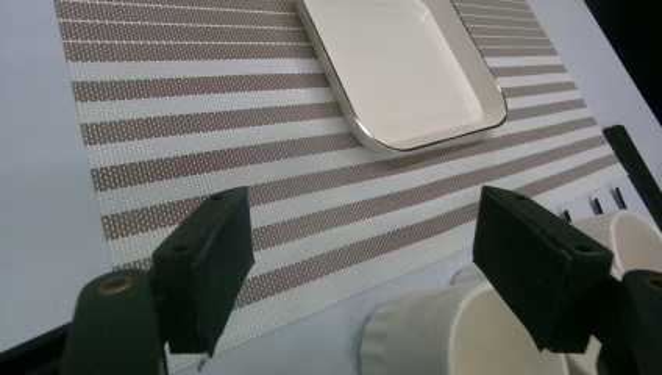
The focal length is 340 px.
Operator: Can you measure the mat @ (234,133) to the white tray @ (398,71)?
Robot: 139 mm
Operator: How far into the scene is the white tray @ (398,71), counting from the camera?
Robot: 256 mm, roughly.
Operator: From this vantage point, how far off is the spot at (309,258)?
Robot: It's roughly 177 mm from the lens.
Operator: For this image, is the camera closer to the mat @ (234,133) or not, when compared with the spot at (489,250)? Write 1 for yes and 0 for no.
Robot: 0
